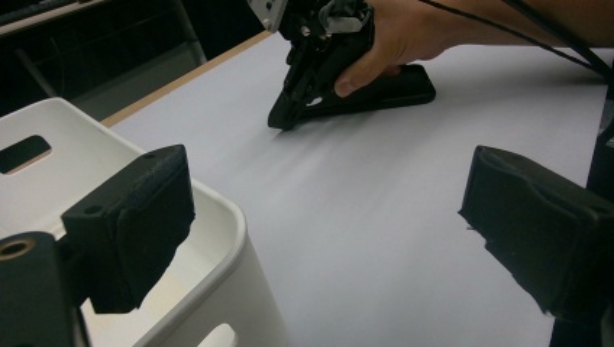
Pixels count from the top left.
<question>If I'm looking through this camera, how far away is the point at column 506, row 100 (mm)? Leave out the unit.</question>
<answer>299</answer>
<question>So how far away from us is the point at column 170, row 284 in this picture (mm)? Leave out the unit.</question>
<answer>212</answer>
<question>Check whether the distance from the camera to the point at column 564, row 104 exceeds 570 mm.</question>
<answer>No.</answer>
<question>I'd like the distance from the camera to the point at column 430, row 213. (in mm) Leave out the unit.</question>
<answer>215</answer>
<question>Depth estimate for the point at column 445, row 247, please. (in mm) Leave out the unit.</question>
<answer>193</answer>
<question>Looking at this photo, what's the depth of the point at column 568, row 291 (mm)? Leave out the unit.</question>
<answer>63</answer>
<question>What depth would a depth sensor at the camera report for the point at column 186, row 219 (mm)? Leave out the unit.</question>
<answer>94</answer>
